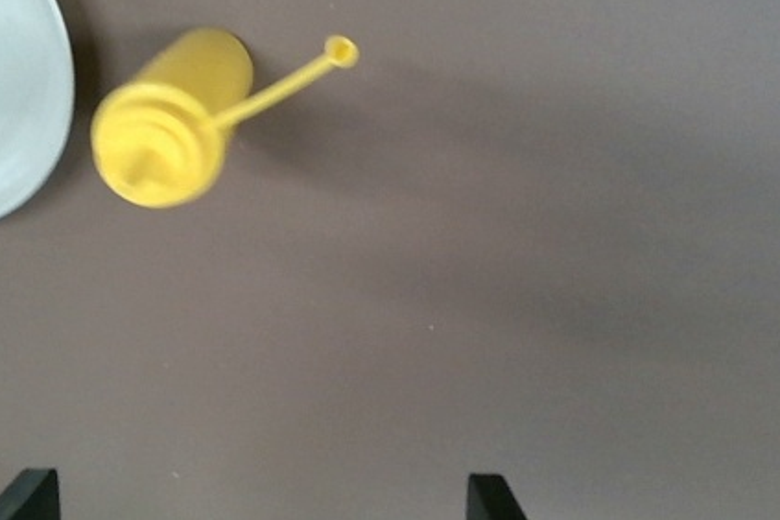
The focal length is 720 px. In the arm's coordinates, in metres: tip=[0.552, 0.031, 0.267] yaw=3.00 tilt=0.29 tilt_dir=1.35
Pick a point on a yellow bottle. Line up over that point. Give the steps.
Yellow bottle: at (165, 135)
Where the gripper would land: (303, 150)
Error right in the picture ~ -0.044 m
Error up in the picture ~ 0.052 m
Picture right, in the arm's axes = (cos(yaw), sin(yaw)) = (cos(3.00), sin(3.00)) = (-0.990, 0.141)
Picture up, in the arm's axes = (-sin(yaw), cos(yaw)) = (-0.141, -0.990)
Move = error right * picture right + error up * picture up = -0.044 * (-0.990, 0.141) + 0.052 * (-0.141, -0.990) = (0.036, -0.058) m
New position = tip + move = (0.552, 0.031) + (0.036, -0.058) = (0.588, -0.027) m
Length of the move = sqrt(0.036**2 + (-0.058)**2) = 0.068 m
Already lined up (within 0.02 m)? 0.068 >= 0.02, so no
